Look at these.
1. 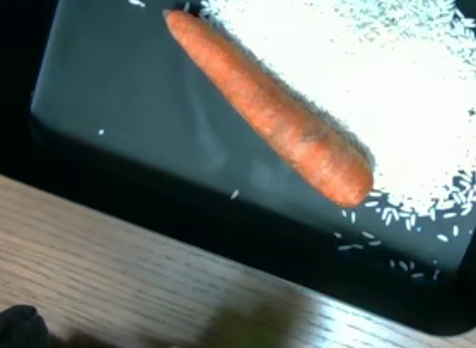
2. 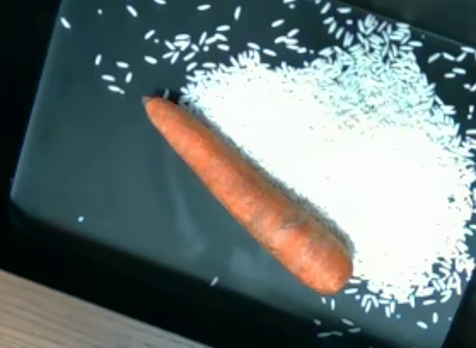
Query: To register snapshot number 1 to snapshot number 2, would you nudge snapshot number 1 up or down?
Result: down
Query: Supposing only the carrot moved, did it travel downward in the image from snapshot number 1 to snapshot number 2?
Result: yes
